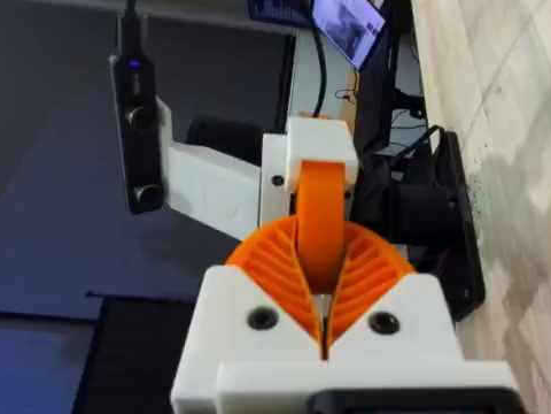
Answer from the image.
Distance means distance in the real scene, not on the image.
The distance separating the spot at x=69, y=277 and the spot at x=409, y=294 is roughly 240 centimetres.
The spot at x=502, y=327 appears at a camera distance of 32 centimetres.
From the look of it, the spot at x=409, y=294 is 12 centimetres from the camera.
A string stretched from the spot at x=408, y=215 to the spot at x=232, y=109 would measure 238 centimetres.
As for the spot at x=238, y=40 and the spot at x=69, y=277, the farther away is the spot at x=238, y=40.
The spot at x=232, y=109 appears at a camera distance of 266 centimetres.
